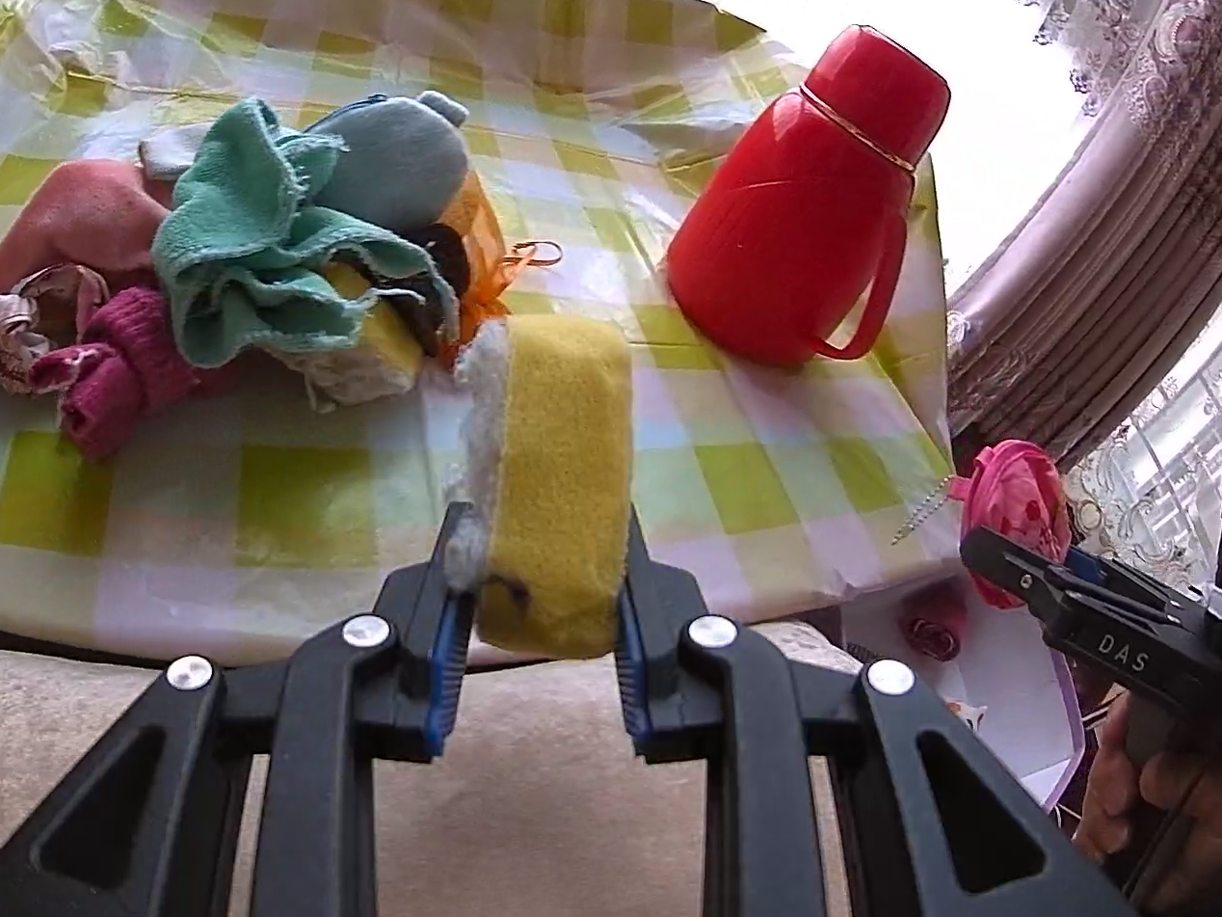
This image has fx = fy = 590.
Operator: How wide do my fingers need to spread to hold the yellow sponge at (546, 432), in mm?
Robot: about 26 millimeters
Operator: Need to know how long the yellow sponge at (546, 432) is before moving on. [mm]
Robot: about 57 millimeters
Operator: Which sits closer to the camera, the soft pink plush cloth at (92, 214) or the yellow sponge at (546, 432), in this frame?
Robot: the yellow sponge
